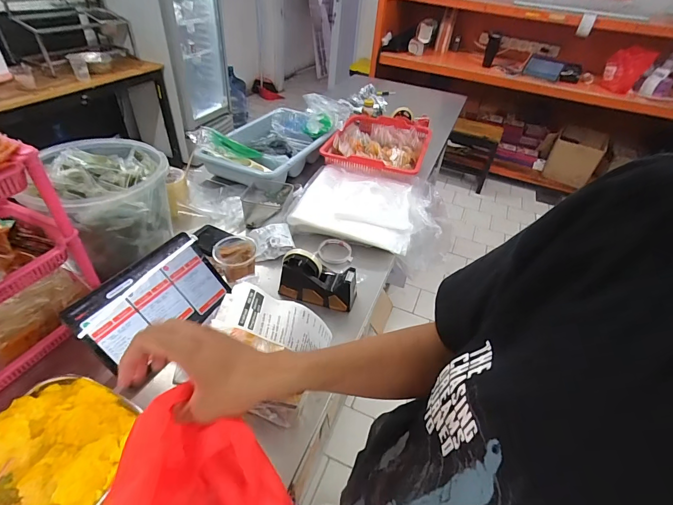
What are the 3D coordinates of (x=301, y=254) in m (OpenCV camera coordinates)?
(-0.072, 0.005, 0.732)

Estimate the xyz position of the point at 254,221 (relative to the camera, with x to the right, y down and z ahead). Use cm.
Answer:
(-21.8, -8.3, 93.8)

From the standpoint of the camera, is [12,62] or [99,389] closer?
[99,389]

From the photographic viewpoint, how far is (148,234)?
73.0 centimetres

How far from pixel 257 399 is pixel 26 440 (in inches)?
15.76

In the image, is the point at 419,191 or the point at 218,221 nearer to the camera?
the point at 218,221

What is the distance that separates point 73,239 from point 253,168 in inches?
22.12

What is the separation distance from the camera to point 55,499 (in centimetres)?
41.5

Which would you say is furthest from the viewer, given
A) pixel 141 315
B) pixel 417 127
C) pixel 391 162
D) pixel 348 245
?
pixel 417 127

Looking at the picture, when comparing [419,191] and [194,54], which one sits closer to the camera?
[419,191]

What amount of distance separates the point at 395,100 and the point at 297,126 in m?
0.827

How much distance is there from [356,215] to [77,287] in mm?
622

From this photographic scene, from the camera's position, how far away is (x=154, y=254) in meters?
0.663

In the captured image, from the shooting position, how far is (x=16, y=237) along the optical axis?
606 millimetres

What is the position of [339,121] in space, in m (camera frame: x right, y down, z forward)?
(0.010, -0.463, 1.253)

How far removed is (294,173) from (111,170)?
0.537 metres

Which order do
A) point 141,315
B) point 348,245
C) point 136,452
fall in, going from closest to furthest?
point 136,452
point 141,315
point 348,245

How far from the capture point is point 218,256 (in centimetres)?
70.3

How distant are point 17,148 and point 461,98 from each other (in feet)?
6.777

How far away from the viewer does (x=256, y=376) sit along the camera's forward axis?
0.335m

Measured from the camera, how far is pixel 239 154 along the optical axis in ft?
3.548

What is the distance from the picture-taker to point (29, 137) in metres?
2.129

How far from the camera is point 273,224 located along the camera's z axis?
89.2 centimetres
